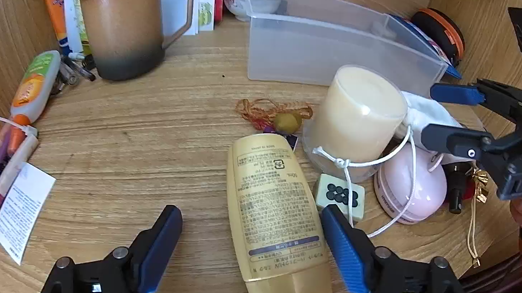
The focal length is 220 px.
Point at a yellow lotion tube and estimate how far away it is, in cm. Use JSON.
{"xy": [274, 223], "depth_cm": 9.9}
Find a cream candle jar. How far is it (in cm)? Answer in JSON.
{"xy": [357, 116], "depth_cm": 12.3}
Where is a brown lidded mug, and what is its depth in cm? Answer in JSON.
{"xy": [127, 26], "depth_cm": 15.6}
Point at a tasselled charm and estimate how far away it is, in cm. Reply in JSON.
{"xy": [278, 116], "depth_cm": 17.3}
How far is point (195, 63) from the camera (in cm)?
23.1
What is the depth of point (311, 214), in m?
0.106
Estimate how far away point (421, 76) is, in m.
0.206
